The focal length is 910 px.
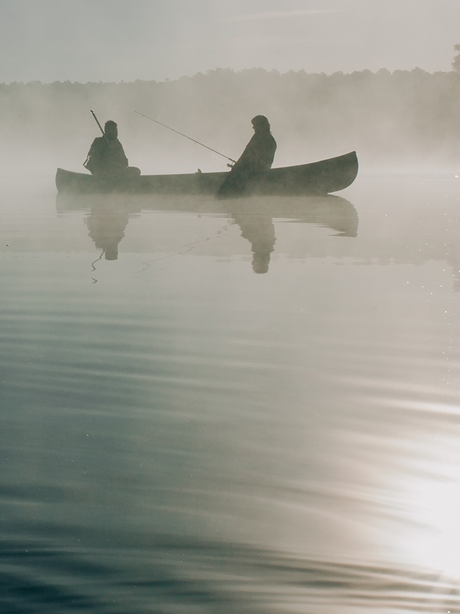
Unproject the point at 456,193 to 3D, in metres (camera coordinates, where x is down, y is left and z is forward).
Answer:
(-3.74, -7.47, 29.95)

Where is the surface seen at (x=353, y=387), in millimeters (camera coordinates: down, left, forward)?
(483, -749, 5643)

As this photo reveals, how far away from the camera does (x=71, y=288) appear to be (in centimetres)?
962

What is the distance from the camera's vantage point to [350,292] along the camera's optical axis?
31.3 feet

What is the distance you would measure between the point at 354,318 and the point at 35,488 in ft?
15.3

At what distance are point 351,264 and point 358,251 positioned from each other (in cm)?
164

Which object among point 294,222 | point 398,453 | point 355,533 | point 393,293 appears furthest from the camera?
point 294,222

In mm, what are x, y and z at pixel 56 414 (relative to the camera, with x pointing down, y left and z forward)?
(575, 939, 5012)

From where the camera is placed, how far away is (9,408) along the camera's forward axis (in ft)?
16.8

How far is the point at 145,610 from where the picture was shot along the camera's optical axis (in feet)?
9.24

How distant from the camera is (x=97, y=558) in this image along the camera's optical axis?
10.3ft

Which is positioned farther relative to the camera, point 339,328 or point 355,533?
point 339,328

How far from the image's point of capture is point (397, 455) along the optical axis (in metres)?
4.37

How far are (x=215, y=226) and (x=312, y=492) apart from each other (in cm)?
1449

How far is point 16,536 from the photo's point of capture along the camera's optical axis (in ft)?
10.9

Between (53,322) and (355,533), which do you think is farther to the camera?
(53,322)

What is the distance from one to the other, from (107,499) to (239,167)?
19.9 m

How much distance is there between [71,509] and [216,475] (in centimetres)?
71

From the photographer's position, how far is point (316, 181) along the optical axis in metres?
24.9

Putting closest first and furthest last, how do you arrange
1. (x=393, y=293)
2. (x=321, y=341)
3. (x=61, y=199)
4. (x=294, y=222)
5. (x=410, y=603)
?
(x=410, y=603)
(x=321, y=341)
(x=393, y=293)
(x=294, y=222)
(x=61, y=199)

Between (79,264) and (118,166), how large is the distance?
46.8 ft

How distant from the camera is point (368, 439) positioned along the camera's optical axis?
4.61m
